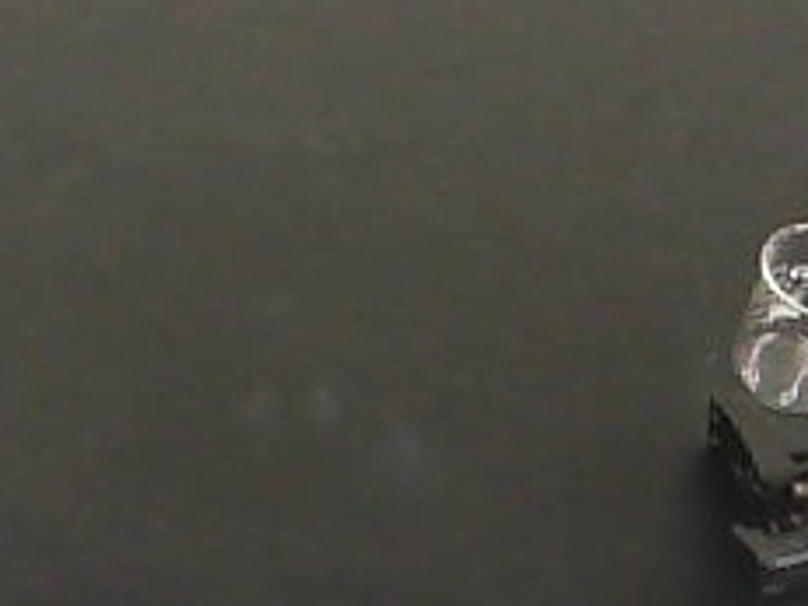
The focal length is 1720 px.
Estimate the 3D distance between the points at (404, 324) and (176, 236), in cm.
10.4
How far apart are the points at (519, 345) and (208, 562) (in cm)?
15.1
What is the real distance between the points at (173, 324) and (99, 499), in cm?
8.9
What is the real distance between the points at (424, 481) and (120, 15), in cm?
29.1
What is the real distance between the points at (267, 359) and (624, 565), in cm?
15.9
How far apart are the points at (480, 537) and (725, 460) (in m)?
0.094
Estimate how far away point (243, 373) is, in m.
0.666
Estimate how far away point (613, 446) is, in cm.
63.5
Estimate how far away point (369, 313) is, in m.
0.683
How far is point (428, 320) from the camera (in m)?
0.677
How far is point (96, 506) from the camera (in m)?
0.628
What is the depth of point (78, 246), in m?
0.711
